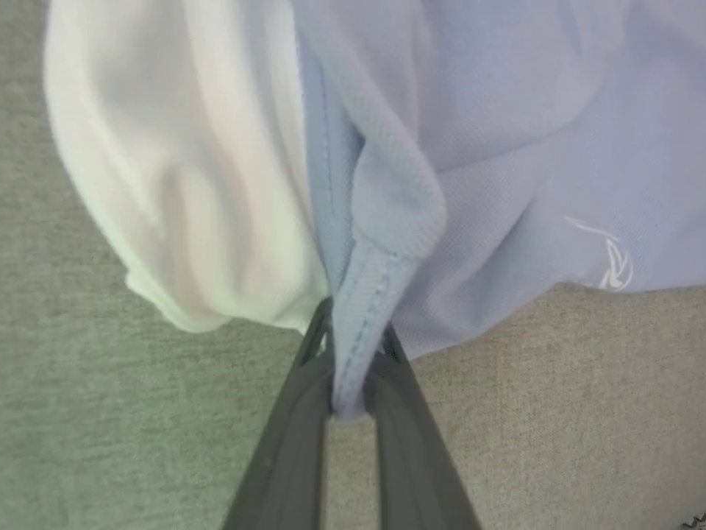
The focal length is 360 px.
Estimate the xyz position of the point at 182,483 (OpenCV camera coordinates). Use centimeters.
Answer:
(-4.8, 6.2, 10.4)

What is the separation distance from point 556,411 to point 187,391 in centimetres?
13.5

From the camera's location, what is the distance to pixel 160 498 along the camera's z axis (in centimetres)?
10.2

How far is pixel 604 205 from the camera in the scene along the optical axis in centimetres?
13.6

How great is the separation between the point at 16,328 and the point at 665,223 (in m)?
0.225

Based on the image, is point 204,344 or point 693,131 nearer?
point 204,344

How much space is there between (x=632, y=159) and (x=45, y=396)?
213 millimetres

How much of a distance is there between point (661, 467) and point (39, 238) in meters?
0.258

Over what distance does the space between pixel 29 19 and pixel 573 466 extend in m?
0.240

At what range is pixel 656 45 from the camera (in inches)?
5.40

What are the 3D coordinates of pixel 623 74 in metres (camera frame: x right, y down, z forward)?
(0.107, -0.075, 0.134)

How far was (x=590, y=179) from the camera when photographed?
13.3cm

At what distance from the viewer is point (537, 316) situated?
136mm

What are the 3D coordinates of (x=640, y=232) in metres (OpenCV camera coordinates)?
(0.116, -0.013, 0.141)

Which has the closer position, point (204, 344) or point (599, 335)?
point (204, 344)

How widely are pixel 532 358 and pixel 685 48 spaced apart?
149 mm

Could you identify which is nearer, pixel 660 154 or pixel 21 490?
pixel 21 490

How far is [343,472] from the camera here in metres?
0.114

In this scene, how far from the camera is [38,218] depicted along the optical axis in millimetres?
91

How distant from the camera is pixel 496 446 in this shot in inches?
5.38

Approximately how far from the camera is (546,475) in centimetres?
14.5
